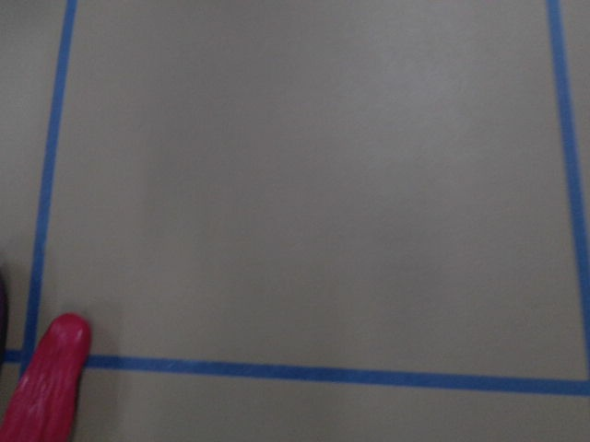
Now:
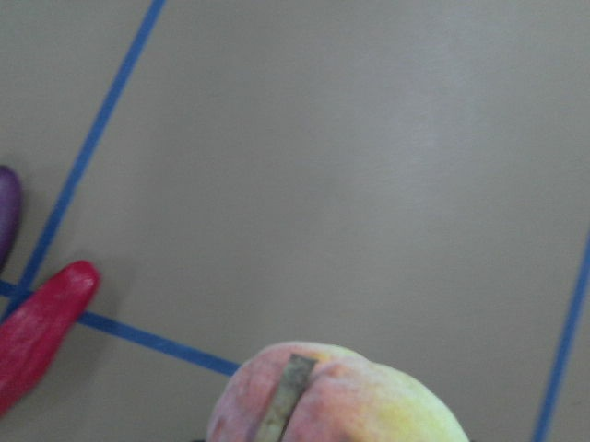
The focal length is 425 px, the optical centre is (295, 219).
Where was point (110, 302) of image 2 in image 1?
[107, 342]
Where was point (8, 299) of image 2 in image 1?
[19, 365]
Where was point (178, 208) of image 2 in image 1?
[141, 233]
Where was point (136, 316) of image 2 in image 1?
[135, 347]
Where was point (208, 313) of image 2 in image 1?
[200, 323]
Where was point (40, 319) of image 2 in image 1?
[43, 377]
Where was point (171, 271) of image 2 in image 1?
[153, 295]
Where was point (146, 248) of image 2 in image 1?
[124, 281]
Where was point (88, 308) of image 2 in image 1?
[90, 354]
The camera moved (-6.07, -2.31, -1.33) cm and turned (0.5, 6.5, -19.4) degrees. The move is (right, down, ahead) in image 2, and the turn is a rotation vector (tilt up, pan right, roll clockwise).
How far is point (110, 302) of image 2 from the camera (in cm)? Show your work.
Match in image 1: (107, 342)
Lens distortion: small
With the camera's turn undone = (107, 342) rotated by (-0.5, -6.5, 19.4) degrees = (13, 271)
Shift in x = 13 - 110 = -97 px
Pixels from centre = 13 - 295 = -282 px
Depth = (focal length · move right - pixels from centre · move ahead) / shift = (425 · (-6.07) - (-282) · (-1.33)) / (-97) = (-2579.75 - 375.06) / (-97) = -2954.81 / (-97) = 30.5 cm
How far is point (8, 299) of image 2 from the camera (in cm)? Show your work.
Match in image 1: (19, 365)
Lens distortion: small
With the camera's turn undone = (19, 365) rotated by (-0.5, -6.5, 19.4) degrees = (-94, 265)
Shift in x = -94 - 8 = -102 px
Pixels from centre = -94 - 295 = -389 px
Depth = (focal length · move right - pixels from centre · move ahead) / shift = (425 · (-6.07) - (-389) · (-1.33)) / (-102) = (-2579.75 - 517.37) / (-102) = -3097.12 / (-102) = 30.4 cm
